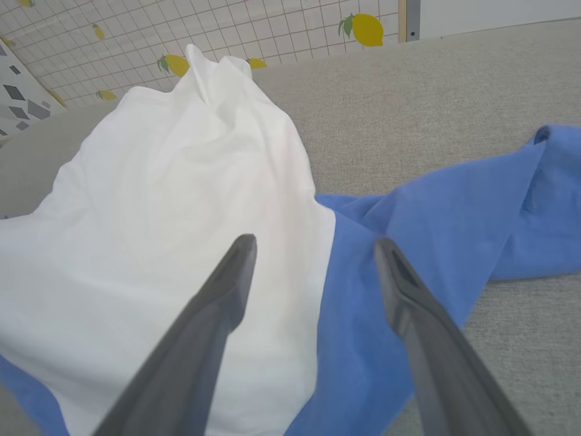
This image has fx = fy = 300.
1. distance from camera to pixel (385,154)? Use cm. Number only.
23.9
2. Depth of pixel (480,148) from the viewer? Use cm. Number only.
21.7
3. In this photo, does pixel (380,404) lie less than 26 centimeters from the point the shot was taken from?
Yes
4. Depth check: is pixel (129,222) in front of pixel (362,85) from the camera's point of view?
Yes
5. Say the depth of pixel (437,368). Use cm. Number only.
6.5
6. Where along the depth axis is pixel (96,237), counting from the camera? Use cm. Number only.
24.9
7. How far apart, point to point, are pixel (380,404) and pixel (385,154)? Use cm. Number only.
17.7
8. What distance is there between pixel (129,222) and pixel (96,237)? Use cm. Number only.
2.7
